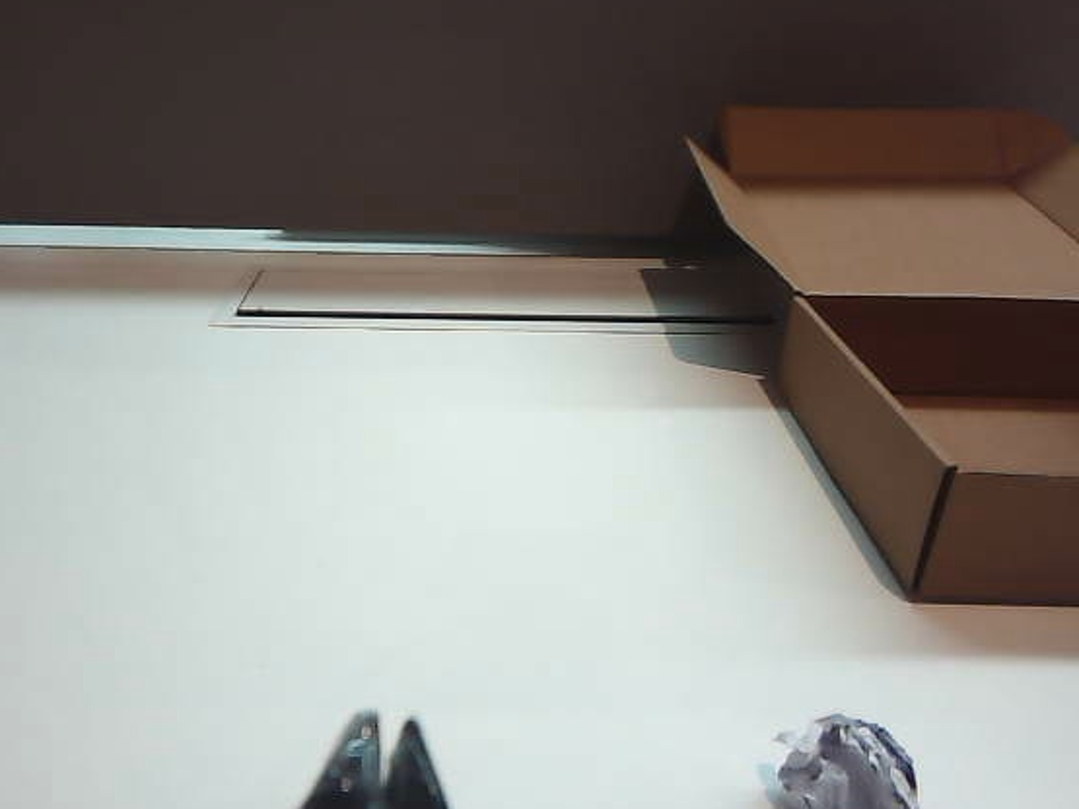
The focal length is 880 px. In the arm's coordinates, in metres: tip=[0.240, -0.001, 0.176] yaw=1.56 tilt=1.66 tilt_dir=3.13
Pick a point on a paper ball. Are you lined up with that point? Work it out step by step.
Paper ball: pixel (840, 776)
Spot straight below the gripper: below the picture
Error right in the picture ≈ 0.115 m
Error up in the picture ≈ 0.122 m
Picture right, in the arm's axes = (cos(yaw), sin(yaw)) = (cos(1.56), sin(1.56)) = (0.011, 1.000)
Picture up, in the arm's axes = (-sin(yaw), cos(yaw)) = (-1.000, 0.011)
Move = error right * picture right + error up * picture up = 0.115 * (0.011, 1.000) + 0.122 * (-1.000, 0.011) = (-0.121, 0.116) m
Goal = tip + move = (0.240, -0.001) + (-0.121, 0.116) = (0.119, 0.115) m
Length of the move = sqrt((-0.121)^2 + 0.116^2) = 0.168 m
Lined up (within 0.02 m)? 0.168 >= 0.02, so no
